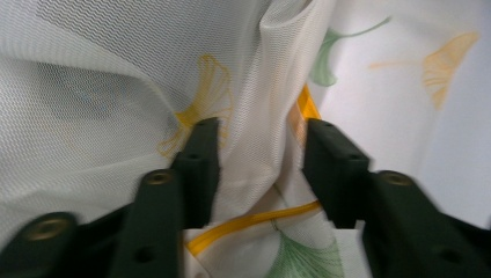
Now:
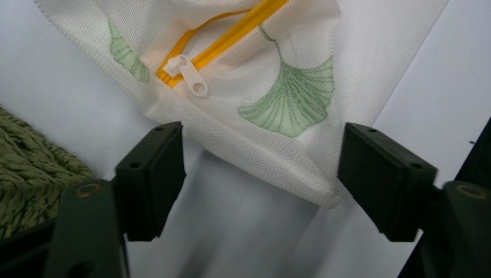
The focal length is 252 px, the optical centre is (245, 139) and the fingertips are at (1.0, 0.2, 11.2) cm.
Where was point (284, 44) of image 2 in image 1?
[287, 229]
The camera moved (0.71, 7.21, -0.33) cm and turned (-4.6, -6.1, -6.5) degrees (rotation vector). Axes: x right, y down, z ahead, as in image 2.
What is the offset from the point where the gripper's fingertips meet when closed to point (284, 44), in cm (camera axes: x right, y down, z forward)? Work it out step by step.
In image 1: (287, 229)
Lens distortion: small
Without the rotation = (287, 229) rotated by (4.6, 6.1, 6.5) degrees = (304, 214)
Parallax in y = 214 - 44 = 170 px
Pixels from centre = 214 - 139 = 75 px
Depth = (focal length * move down - pixels from centre * move ahead) / parallax = (252 * 7.21 - 75 * (-0.33)) / 170 = (1816.92 - (-24.75)) / 170 = 1841.67 / 170 = 10.8 cm
Right of the camera = (x - centre x) * depth / focal length = (284 - 245) * 10.8 / 252 = 1.7 cm
Down from the camera = (y - centre y) * depth / focal length = (44 - 139) * 10.8 / 252 = -4.1 cm
From the fingertips = (right, down, depth) - fingertips = (1.7, -4.1, 10.8) - (1.0, 0.2, 11.2) = (0.7, -4.3, -0.4) cm
Would the fingertips close on that exact spot? no
